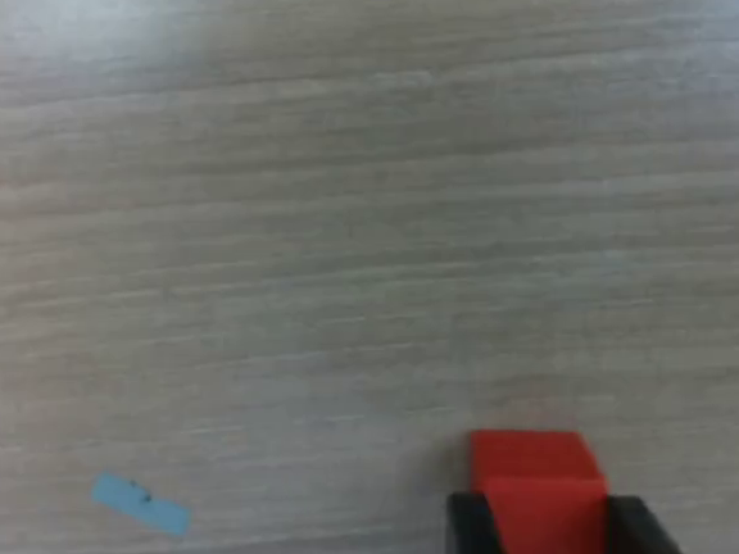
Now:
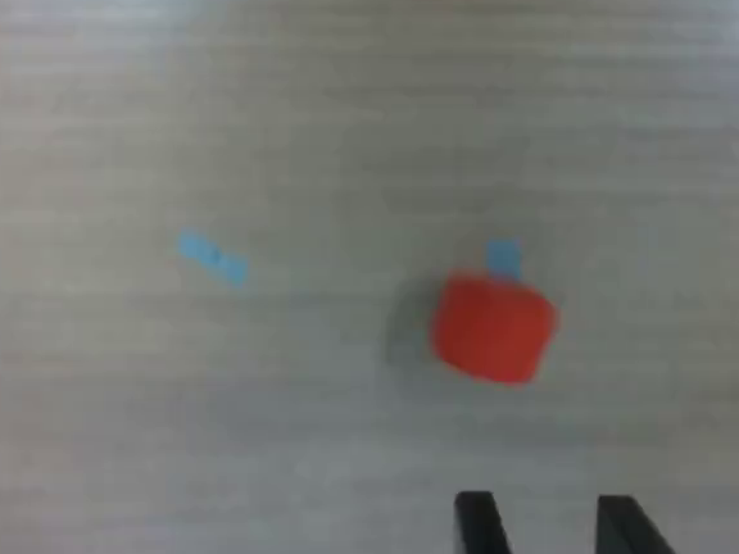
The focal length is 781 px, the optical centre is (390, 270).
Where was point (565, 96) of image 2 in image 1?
[599, 253]
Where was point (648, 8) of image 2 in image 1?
[701, 130]
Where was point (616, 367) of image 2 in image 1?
out of view
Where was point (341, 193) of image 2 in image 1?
[310, 400]
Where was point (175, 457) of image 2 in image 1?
out of view
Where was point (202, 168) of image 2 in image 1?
[120, 386]
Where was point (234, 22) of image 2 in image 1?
[146, 197]
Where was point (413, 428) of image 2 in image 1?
out of view
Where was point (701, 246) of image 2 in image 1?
out of view
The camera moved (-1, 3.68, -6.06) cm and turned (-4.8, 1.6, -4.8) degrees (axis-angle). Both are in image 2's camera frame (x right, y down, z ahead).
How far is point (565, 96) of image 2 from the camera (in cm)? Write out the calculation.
Same point in image 1: (599, 253)
Lens distortion: small
Without the rotation = (599, 253) rotated by (4.8, -1.6, 4.8) degrees = (580, 204)
Parallax in y = 204 - 96 = 108 px
Pixels from centre = 204 - 270 = -66 px
Depth = (focal length × move down - pixels from centre × move ahead) / parallax = (781 × 3.68 - (-66) × (-6.06)) / 108 = (2874.08 - 399.96) / 108 = 2474.12 / 108 = 22.9 cm
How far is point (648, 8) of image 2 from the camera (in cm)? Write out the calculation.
Same point in image 1: (701, 130)
Lens distortion: small
Without the rotation = (701, 130) rotated by (4.8, -1.6, 4.8) degrees = (695, 89)
Parallax in y = 89 - 8 = 81 px
Pixels from centre = 89 - 270 = -181 px
Depth = (focal length × move down - pixels from centre × move ahead) / parallax = (781 × 3.68 - (-181) × (-6.06)) / 81 = (2874.08 - 1096.86) / 81 = 1777.22 / 81 = 21.9 cm
